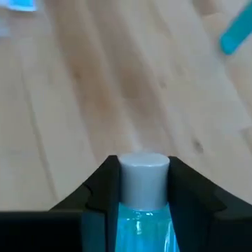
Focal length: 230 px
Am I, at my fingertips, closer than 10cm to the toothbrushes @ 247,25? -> No.
